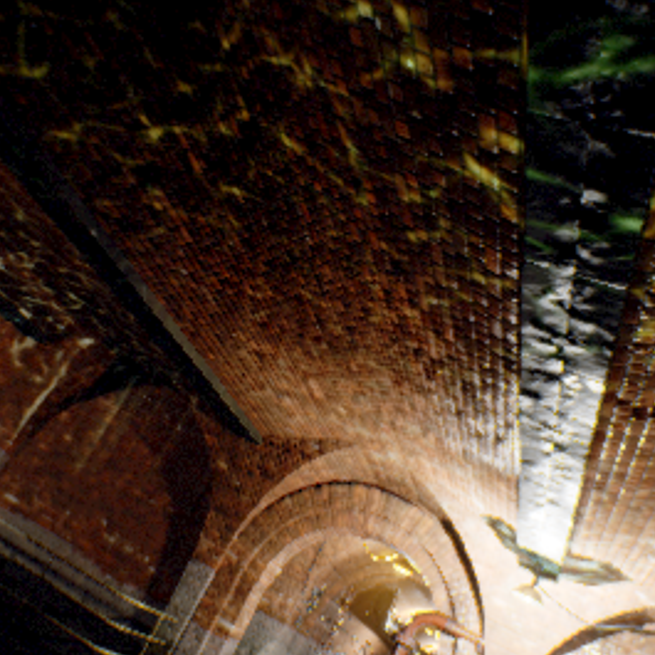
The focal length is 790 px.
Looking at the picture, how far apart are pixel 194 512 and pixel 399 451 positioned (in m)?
4.80

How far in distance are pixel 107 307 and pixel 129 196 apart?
17.7 ft

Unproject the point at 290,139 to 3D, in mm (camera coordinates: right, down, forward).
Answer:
(-269, -1342, 5457)

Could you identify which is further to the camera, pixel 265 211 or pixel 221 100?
pixel 265 211

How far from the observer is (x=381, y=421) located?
10.6 meters

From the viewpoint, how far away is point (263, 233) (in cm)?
709

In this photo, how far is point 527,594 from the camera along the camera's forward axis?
10708 millimetres

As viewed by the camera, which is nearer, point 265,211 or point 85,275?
point 265,211

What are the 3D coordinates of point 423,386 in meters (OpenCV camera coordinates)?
(0.98, 0.57, 8.37)

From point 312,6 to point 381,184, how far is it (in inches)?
57.4

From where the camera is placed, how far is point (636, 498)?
25.7ft

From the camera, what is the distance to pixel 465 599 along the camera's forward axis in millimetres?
12846

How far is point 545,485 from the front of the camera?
797 centimetres

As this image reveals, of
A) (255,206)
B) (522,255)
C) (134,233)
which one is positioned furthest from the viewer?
(134,233)

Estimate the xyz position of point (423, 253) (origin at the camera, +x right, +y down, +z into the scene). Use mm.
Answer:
(683, -562, 5714)

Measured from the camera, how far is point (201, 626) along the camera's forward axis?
13431 mm

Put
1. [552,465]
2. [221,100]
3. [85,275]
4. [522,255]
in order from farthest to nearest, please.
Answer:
1. [85,275]
2. [552,465]
3. [221,100]
4. [522,255]

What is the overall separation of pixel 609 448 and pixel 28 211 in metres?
7.31

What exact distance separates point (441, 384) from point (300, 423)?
187 inches

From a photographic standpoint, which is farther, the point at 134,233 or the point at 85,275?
the point at 85,275

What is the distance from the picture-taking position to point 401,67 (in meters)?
4.04

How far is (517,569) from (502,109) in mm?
9583

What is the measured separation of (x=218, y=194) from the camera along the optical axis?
22.2 feet
